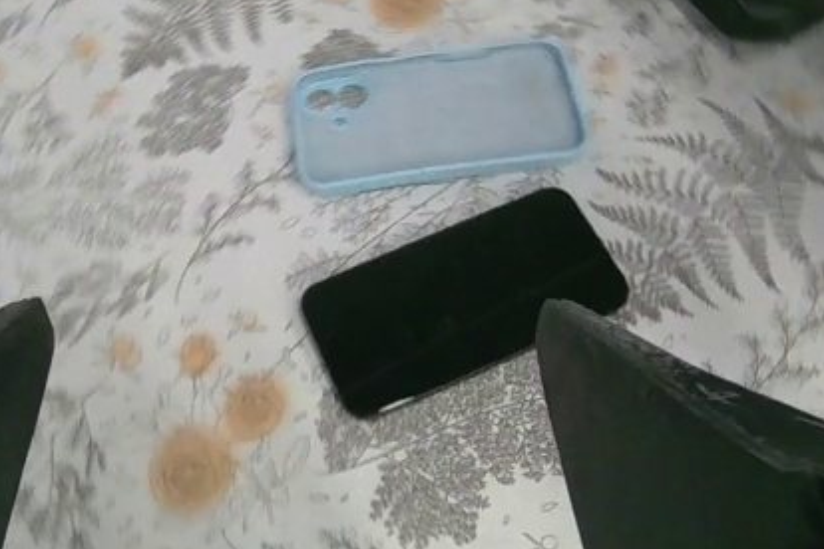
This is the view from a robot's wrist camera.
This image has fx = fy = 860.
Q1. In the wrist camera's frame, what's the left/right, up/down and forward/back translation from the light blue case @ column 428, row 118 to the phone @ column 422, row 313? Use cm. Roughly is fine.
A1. 1 cm left; 10 cm down; 5 cm back.

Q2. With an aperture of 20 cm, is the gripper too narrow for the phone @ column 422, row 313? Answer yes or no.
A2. No.

